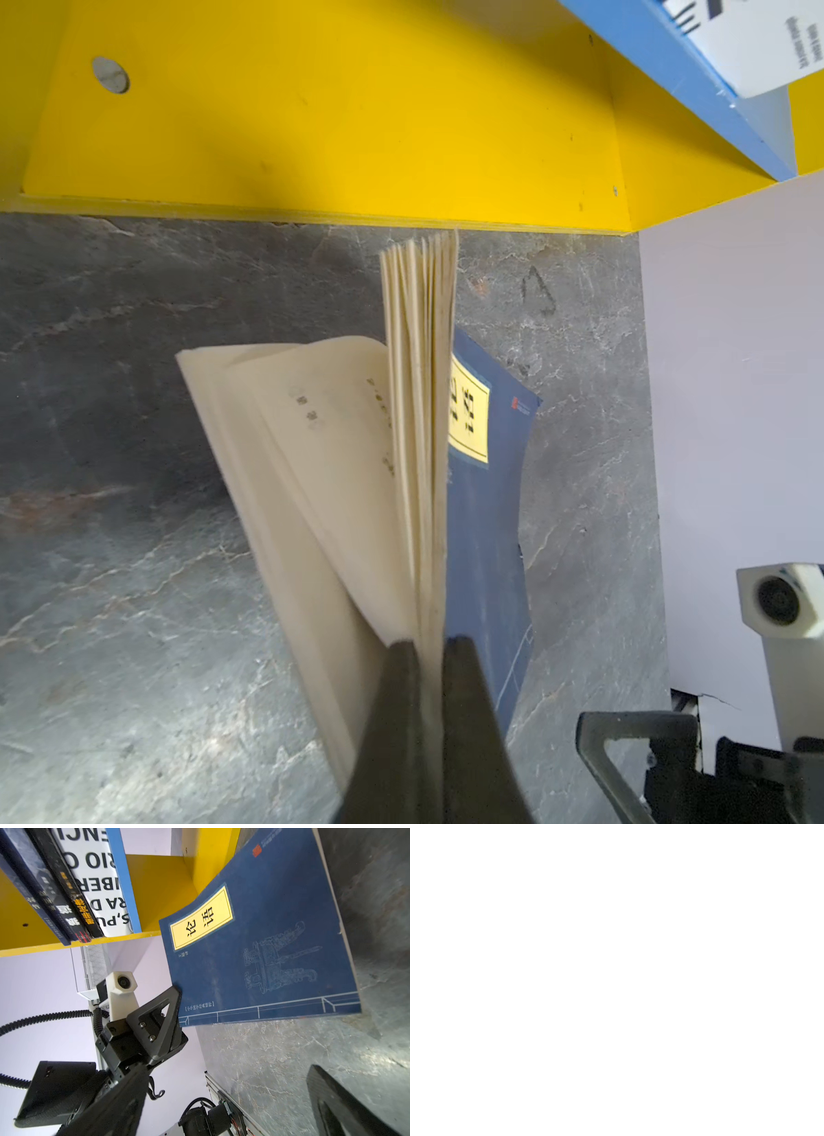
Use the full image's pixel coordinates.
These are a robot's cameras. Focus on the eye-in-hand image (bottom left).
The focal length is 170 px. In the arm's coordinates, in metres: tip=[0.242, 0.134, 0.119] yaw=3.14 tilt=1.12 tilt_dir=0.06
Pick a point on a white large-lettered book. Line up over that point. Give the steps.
White large-lettered book: pixel (93, 875)
Spot straight below the gripper: (349, 1012)
Offset right in the image ≈ -0.205 m
Offset up in the image ≈ 0.087 m
Image right, in the arm's axes = (cos(yaw), sin(yaw)) = (cos(3.14), sin(3.14)) = (-1.000, 0.002)
Image up, in the arm's axes = (-sin(yaw), cos(yaw)) = (-0.002, -1.000)
Move = offset right · image right + offset up · image up = -0.205 · (-1.000, 0.002) + 0.087 · (-0.002, -1.000) = (0.205, -0.087) m
New position = tip + move = (0.242, 0.134) + (0.205, -0.087) = (0.447, 0.047) m
Distance to move = √(0.205² + (-0.087)²) = 0.223 m
Lined up to begin with (within 0.02 m)? 0.223 ≥ 0.02, so no
